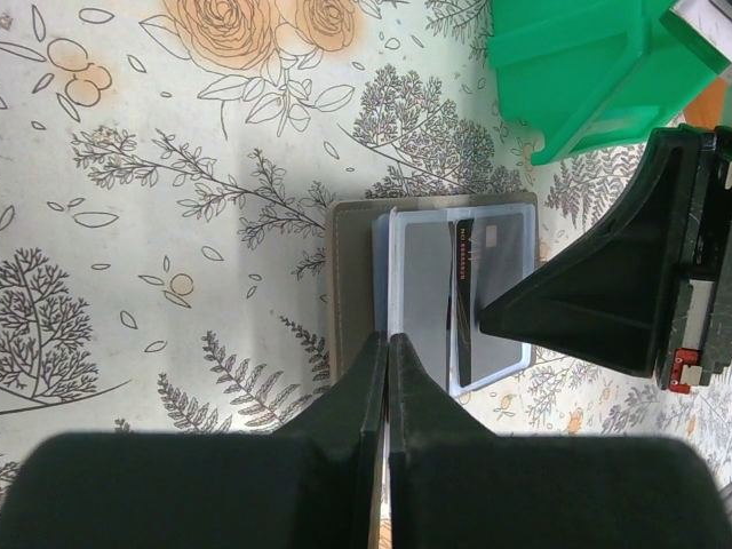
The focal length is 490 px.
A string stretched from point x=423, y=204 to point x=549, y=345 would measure 9.0 cm.
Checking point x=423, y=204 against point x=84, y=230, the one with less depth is point x=84, y=230.
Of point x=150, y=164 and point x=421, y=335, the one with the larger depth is point x=421, y=335.
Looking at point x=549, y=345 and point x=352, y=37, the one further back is point x=549, y=345.
